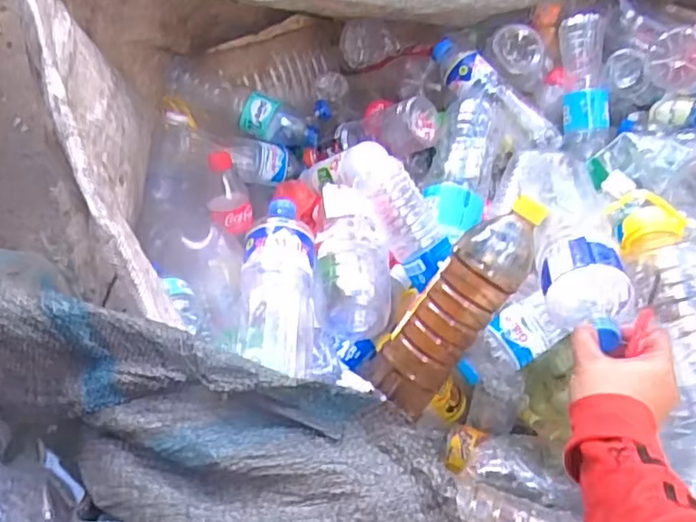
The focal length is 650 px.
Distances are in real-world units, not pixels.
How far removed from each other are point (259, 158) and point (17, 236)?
2.248 feet

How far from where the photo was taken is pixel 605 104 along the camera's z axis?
2.741 ft

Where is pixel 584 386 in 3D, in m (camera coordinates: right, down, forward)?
(0.177, 0.094, 0.482)

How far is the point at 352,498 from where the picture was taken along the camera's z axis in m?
0.379

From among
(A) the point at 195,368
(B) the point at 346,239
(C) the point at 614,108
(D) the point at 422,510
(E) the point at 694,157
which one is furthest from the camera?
(C) the point at 614,108

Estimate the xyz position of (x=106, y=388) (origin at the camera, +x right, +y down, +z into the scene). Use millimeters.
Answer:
(-160, 85, 430)

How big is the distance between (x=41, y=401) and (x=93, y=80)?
12.84 inches

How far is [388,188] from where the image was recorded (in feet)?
2.247

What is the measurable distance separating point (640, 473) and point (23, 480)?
1.535ft

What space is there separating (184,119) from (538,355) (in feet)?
1.830

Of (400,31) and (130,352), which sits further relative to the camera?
(400,31)

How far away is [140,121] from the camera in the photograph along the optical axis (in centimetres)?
76.8

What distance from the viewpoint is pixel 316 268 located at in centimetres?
68.9

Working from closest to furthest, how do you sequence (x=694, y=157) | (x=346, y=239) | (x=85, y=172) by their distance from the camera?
(x=85, y=172), (x=346, y=239), (x=694, y=157)

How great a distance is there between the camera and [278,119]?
880 millimetres

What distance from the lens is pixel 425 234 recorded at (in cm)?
69.2

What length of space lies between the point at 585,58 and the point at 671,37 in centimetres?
10.8

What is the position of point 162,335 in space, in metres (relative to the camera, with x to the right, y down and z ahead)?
(-0.122, 0.049, 0.426)

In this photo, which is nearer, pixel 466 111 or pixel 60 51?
pixel 60 51

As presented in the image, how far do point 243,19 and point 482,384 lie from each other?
24.92 inches

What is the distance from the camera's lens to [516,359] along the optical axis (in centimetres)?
70.5

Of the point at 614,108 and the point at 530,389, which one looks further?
the point at 614,108

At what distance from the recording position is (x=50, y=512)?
1.681 ft
